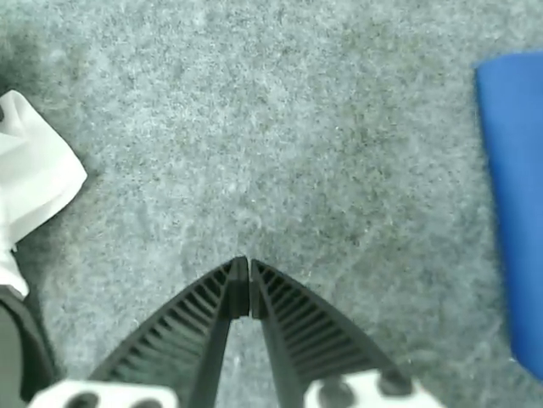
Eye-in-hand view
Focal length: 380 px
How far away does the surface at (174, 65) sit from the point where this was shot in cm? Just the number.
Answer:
17.1
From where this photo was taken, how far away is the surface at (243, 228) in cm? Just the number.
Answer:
15.9
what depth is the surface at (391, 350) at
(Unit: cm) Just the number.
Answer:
15.2
